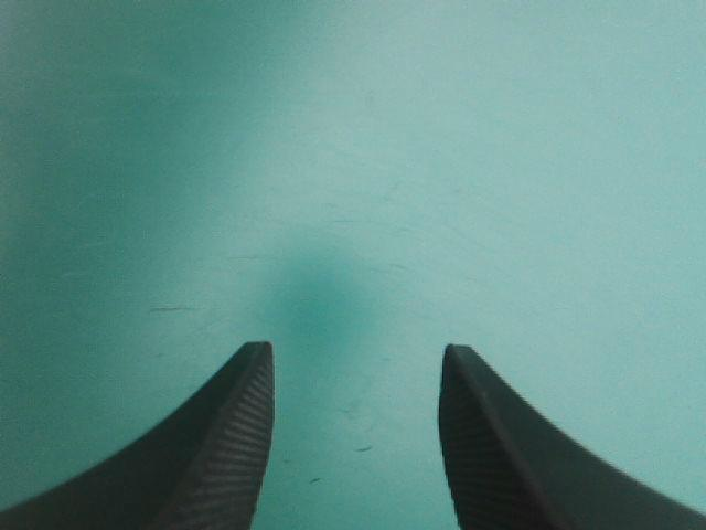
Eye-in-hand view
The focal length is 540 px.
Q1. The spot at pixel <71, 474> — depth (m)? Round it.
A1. Roughly 0.29 metres.

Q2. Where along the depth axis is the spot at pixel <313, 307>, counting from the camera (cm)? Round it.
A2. I'd say 31 centimetres.

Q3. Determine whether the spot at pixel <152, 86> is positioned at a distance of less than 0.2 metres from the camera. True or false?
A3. false

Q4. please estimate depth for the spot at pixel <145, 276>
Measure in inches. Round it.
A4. The spot at pixel <145, 276> sits about 12 inches away.

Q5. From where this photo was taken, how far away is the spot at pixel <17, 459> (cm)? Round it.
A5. Approximately 29 centimetres.

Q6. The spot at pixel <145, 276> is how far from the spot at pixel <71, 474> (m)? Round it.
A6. About 0.11 metres apart.

